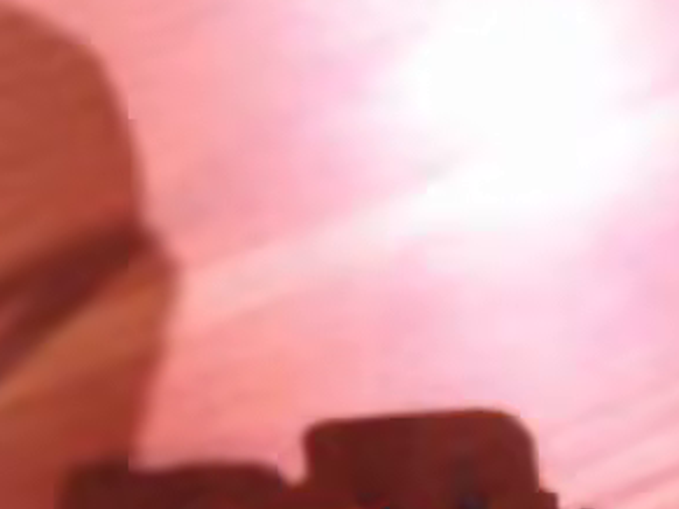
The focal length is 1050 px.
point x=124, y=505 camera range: 0.129m
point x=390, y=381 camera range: 0.130m
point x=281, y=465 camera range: 0.130m
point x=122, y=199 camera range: 0.124m
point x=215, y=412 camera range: 0.128m
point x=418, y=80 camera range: 0.126m
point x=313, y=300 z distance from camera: 0.128m
